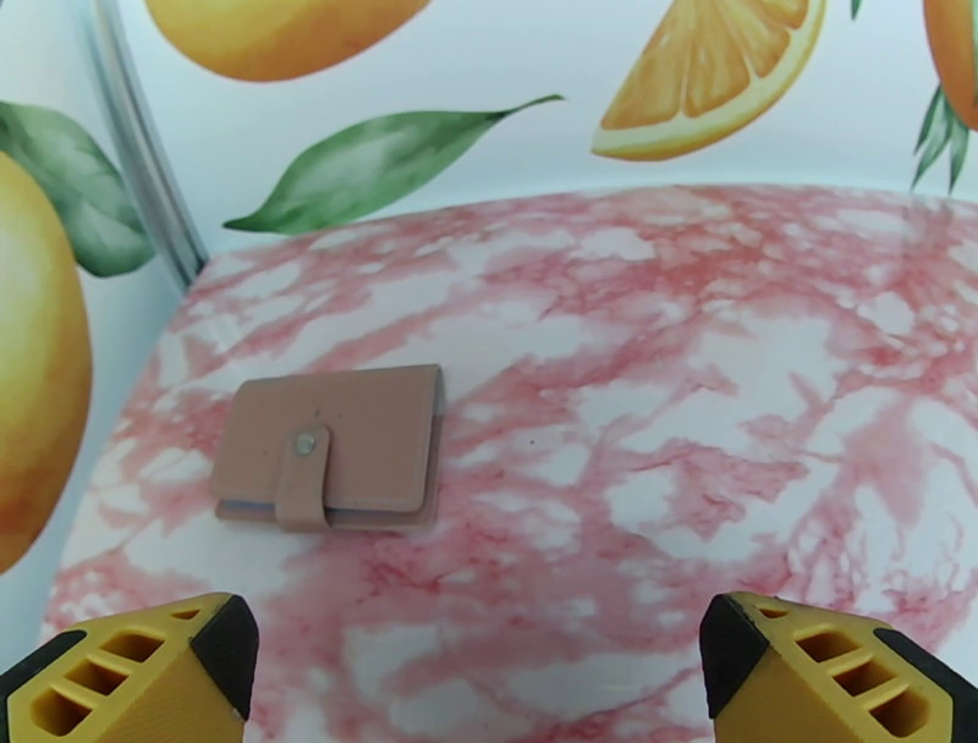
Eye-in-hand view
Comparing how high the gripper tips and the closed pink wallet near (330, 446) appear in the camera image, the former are lower.
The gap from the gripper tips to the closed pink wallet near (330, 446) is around 0.137 m.
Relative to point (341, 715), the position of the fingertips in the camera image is higher.
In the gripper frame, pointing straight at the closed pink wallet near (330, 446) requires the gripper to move down.
